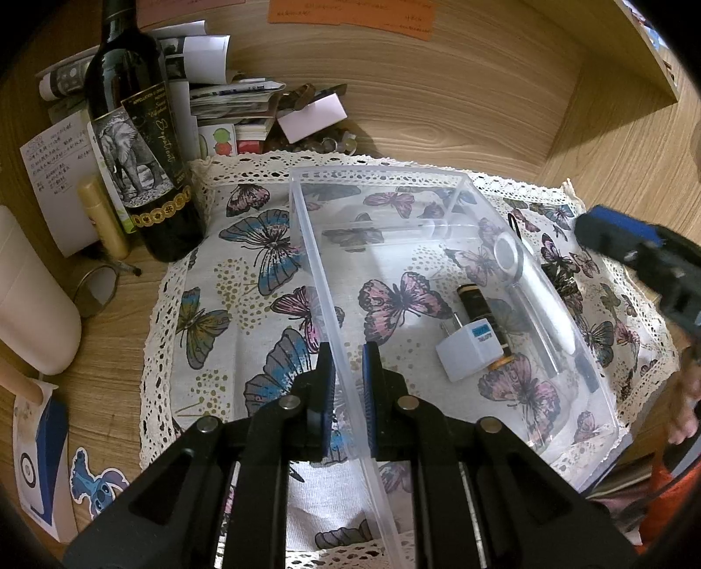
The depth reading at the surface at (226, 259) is twenty-two centimetres.
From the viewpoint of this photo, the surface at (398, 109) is thirty-two centimetres away.
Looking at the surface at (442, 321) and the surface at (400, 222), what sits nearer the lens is the surface at (442, 321).
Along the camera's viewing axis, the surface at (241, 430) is seven centimetres out.
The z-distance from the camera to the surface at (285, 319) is nineteen centimetres.
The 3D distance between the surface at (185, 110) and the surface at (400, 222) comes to twenty-three centimetres.
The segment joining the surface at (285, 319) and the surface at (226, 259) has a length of eight centimetres.
